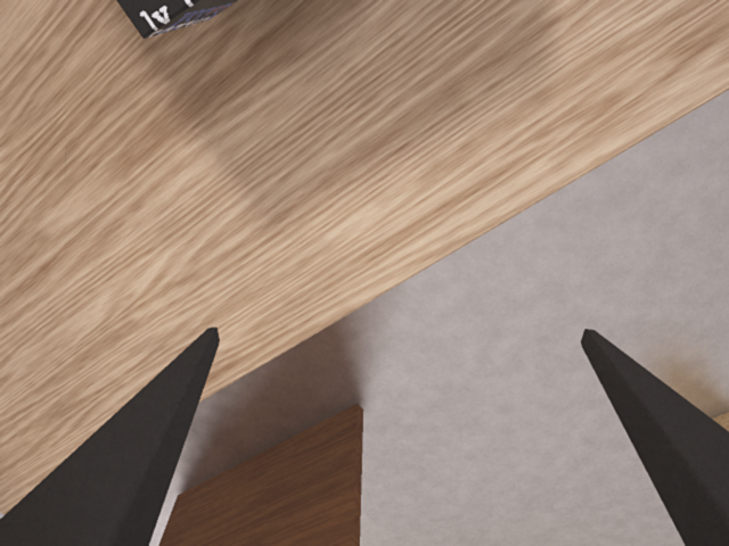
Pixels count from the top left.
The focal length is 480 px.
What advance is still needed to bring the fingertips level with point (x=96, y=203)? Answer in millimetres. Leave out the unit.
108
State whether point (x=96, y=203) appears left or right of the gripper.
left
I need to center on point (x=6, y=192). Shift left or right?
left
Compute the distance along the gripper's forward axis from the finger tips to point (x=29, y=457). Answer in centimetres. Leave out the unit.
11.1
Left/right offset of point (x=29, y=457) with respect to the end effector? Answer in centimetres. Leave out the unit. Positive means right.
-23.0
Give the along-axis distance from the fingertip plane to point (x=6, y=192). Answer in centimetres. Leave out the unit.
10.9
